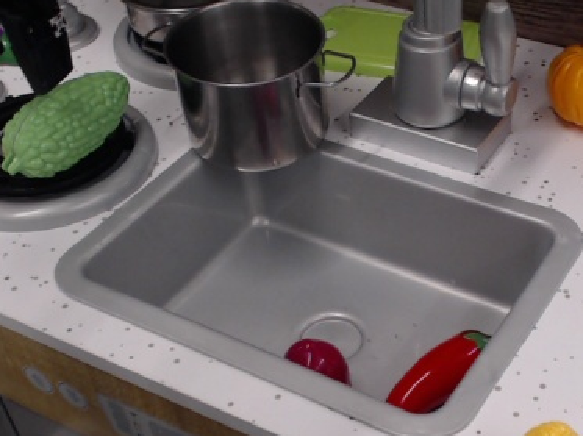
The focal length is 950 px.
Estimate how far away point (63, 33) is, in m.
0.51
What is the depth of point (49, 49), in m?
0.51
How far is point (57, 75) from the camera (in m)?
0.52
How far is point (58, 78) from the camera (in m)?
0.53
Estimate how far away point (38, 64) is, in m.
0.50
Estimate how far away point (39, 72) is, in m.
0.51
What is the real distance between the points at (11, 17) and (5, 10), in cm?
1.6
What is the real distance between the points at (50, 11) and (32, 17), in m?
0.01
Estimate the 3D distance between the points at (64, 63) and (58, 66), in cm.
0.5
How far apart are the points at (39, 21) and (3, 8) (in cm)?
2.5
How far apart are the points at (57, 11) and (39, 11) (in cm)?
0.9
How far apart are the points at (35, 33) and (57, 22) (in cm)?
1.3
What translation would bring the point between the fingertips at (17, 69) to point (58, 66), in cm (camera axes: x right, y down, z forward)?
2.9, 0.2, -1.5
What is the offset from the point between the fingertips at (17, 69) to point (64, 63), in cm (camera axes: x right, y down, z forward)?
3.1, 0.0, -1.2
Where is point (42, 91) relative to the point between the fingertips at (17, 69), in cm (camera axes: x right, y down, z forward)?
2.2, 1.7, -2.1
